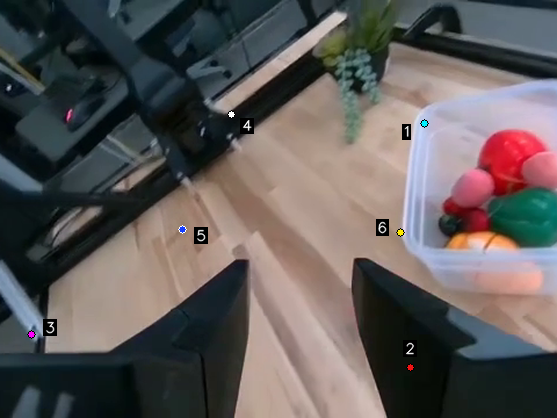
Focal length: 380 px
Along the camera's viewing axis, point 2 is 72 millimetres out.
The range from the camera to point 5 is 580 millimetres.
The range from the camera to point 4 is 705 millimetres.
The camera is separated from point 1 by 358 millimetres.
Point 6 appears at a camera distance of 395 millimetres.
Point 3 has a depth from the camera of 580 millimetres.
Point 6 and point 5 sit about 331 millimetres from each other.
